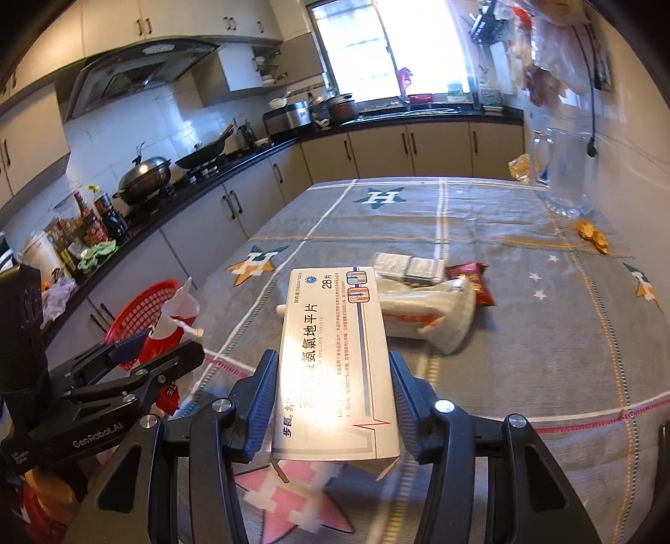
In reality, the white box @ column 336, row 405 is 4.9 cm wide.
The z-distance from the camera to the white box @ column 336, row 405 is 9.6 cm.
